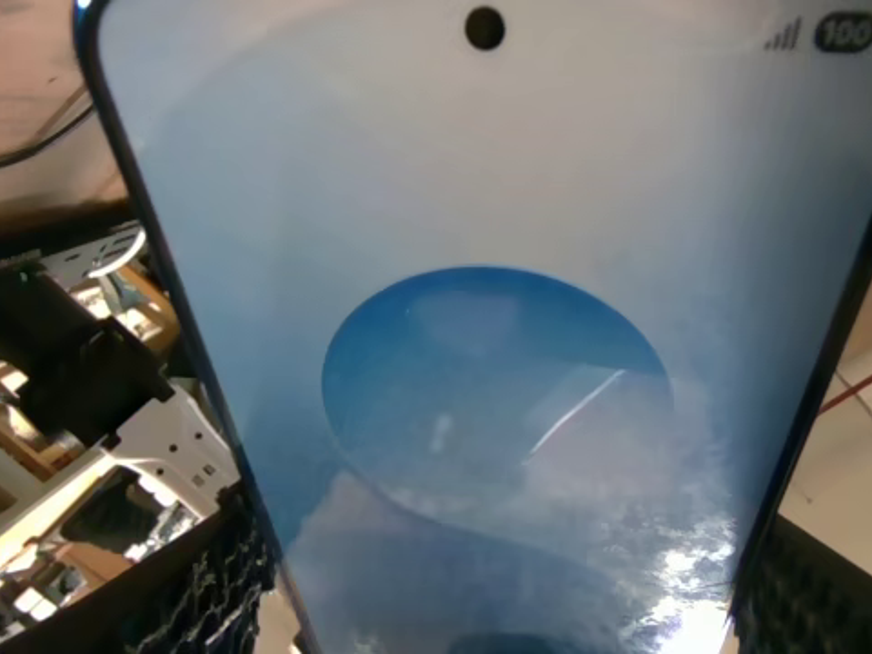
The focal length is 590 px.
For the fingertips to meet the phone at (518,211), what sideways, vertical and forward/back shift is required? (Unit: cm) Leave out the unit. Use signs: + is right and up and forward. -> 0.3, 5.5, -0.7
